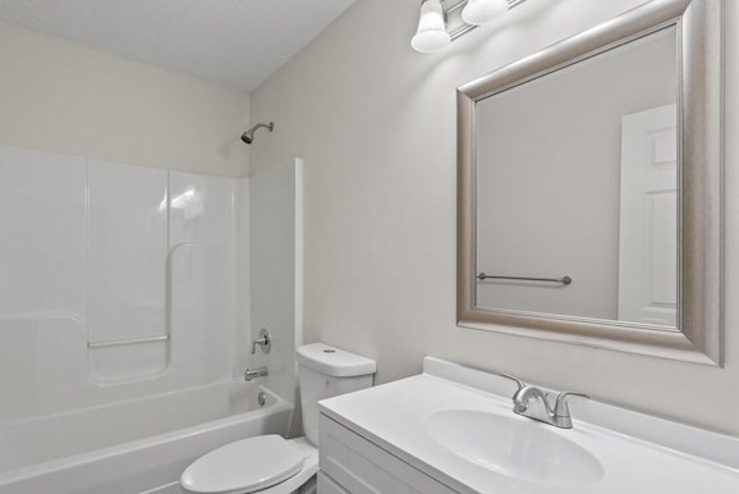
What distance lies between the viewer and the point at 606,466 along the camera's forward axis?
794 millimetres

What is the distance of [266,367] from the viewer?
90.3 inches

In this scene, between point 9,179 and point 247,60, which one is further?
point 247,60

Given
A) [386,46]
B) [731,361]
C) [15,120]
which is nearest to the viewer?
[731,361]

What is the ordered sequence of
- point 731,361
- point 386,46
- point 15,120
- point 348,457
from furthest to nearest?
point 15,120 > point 386,46 > point 348,457 > point 731,361

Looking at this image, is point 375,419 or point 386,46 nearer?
point 375,419

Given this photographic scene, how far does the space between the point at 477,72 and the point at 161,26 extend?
1635 millimetres

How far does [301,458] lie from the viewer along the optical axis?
1.47 m

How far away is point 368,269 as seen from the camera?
5.49ft

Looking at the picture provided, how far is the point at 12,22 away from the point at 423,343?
2.50 meters

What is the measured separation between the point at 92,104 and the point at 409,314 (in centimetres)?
211

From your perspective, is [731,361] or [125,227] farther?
[125,227]

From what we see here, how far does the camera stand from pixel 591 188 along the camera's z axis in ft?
3.43

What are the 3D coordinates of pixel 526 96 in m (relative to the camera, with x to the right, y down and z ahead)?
(0.46, -0.45, 1.18)

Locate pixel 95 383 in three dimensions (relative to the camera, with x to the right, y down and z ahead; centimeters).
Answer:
(-150, 75, 206)

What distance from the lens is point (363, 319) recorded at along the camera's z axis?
1.69 meters

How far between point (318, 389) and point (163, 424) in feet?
3.82

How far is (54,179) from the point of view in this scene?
200 centimetres

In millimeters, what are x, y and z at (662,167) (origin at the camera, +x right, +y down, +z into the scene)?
(668, -181, 909)

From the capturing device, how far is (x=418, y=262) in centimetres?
145

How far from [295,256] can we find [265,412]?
2.65 ft

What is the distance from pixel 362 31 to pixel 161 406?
89.4 inches

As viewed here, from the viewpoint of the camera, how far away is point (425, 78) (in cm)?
144
